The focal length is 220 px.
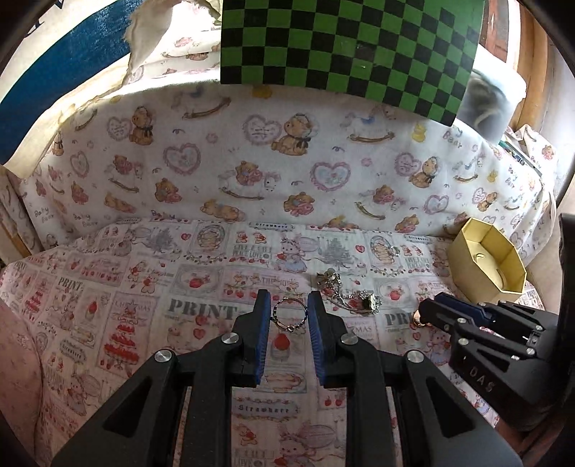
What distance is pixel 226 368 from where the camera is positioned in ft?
0.205

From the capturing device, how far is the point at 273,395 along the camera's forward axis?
0.384 feet

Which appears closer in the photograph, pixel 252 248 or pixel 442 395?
pixel 442 395

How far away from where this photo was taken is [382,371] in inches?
2.43

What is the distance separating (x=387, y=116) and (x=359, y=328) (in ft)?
0.556

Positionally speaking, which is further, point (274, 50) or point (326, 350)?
point (274, 50)

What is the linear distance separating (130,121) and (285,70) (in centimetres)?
13.6

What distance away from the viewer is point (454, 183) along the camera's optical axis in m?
0.183

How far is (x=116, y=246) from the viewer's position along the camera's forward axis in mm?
186

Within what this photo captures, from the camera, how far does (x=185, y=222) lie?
216mm

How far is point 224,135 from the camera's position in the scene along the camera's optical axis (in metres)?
0.155

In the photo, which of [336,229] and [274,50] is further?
[336,229]

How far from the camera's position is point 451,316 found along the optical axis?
12.1cm

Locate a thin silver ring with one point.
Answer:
[290,316]

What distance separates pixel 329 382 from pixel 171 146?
19.5cm

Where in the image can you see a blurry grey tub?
(492, 104)

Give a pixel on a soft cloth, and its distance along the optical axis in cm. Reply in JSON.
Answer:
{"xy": [108, 323], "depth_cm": 13.0}

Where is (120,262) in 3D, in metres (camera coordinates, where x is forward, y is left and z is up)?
(0.173, 0.163, -0.023)

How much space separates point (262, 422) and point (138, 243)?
0.645ft

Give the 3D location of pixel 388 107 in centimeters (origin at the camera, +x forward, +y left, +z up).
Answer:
(13.5, -7.9, 10.2)
